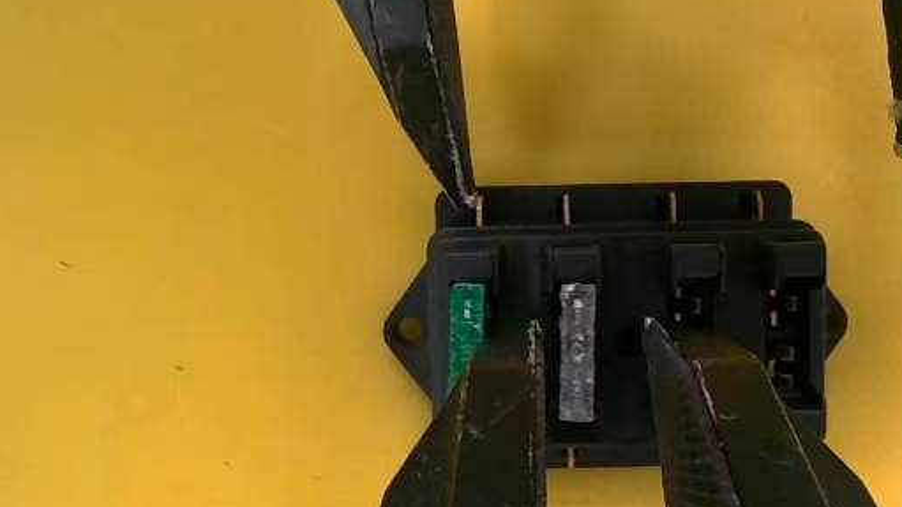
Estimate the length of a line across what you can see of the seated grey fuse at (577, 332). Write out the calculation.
True span ≈ 2.3 cm
Endpoints: (577, 283), (577, 421)
Apparent span = 421 - 283 = 138 px
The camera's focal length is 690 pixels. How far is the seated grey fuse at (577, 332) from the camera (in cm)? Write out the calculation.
Distance = focal length · true span / apparent span = 690 · 2.3 / 138 = 11.5 cm
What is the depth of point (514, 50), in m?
0.137
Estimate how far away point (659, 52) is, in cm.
13.8
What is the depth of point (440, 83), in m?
0.099
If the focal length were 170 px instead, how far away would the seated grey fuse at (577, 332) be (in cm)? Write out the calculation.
Distance = focal length · true span / apparent span = 170 · 2.3 / 138 = 2.8 cm
